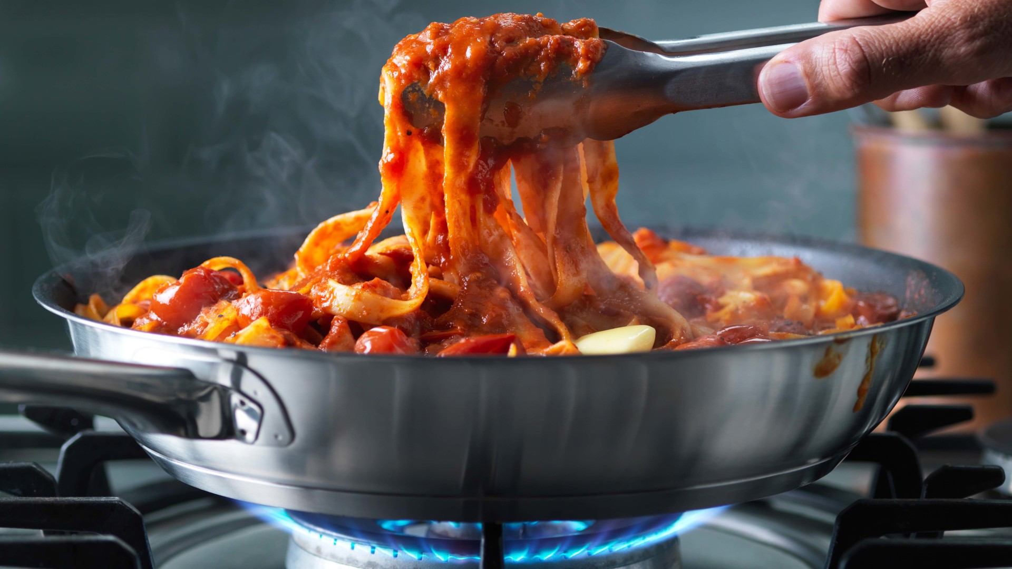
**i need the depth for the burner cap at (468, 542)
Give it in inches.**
14.8

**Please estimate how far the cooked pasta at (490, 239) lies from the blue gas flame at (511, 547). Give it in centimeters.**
10.2

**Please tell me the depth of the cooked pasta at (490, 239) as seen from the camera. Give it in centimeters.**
42.7

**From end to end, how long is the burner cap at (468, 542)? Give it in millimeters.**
108

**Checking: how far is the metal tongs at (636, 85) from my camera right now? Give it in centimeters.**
39.4

